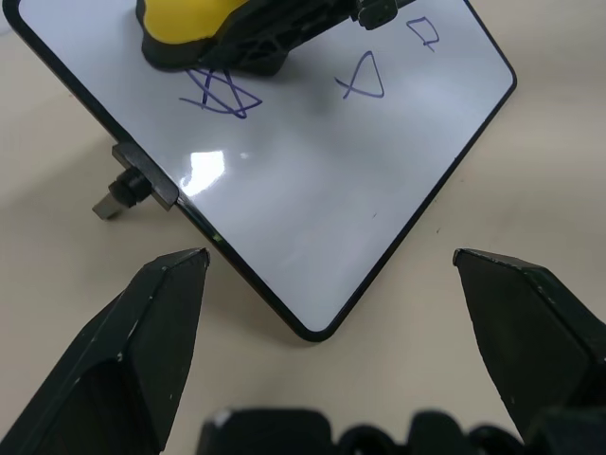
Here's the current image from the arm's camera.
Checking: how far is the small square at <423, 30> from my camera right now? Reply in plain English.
The small square at <423, 30> lies at roughly 0.260 m from the camera.

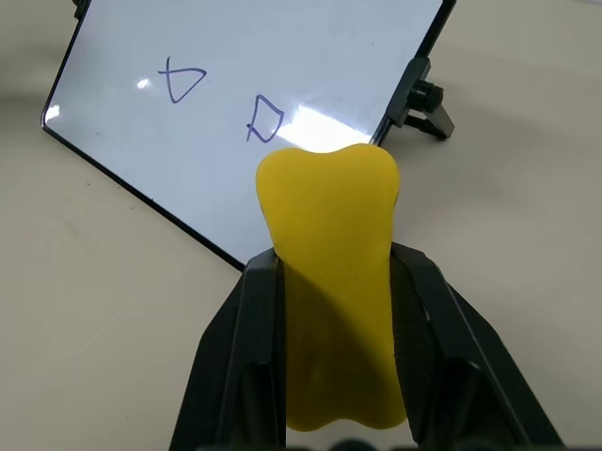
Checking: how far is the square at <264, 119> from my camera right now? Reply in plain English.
The square at <264, 119> lies at roughly 0.219 m from the camera.

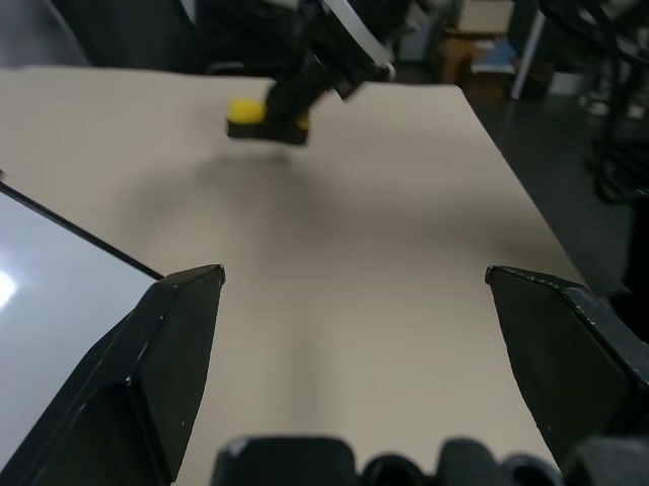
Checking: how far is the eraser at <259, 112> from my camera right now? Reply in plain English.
The eraser at <259, 112> lies at roughly 0.304 m from the camera.

